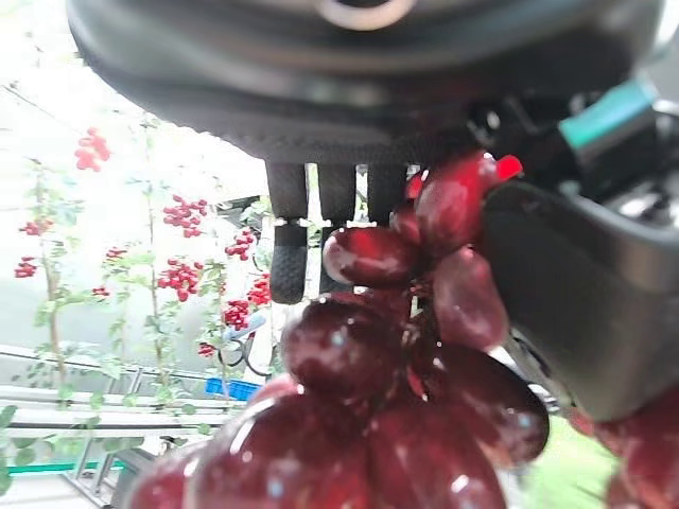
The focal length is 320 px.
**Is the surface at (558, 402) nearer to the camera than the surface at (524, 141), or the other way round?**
The surface at (524, 141)

